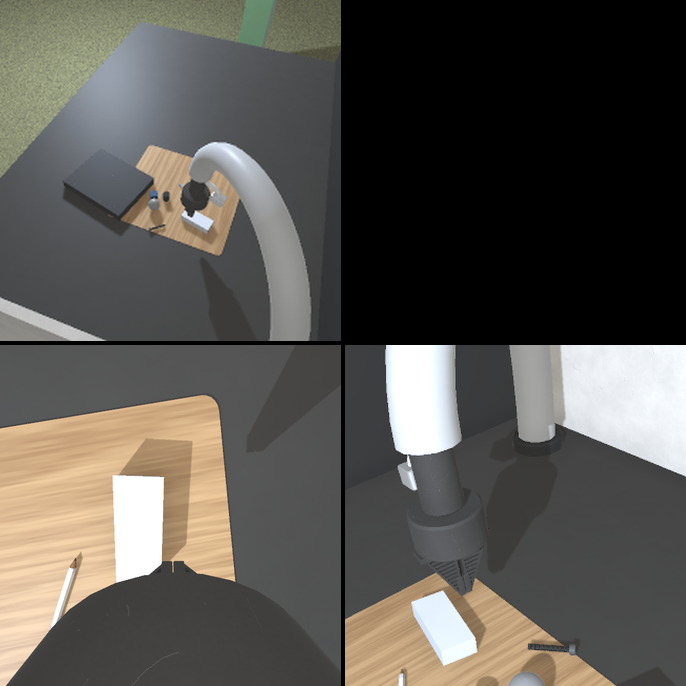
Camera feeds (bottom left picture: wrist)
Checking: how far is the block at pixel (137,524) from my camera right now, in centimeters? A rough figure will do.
About 16 cm
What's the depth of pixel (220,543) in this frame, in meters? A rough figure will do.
About 0.19 m
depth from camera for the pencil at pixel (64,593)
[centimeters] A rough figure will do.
About 18 cm
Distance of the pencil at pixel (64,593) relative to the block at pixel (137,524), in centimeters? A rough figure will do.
About 11 cm
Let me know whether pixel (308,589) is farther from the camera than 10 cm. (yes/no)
Yes
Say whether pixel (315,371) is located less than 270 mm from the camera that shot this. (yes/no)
Yes
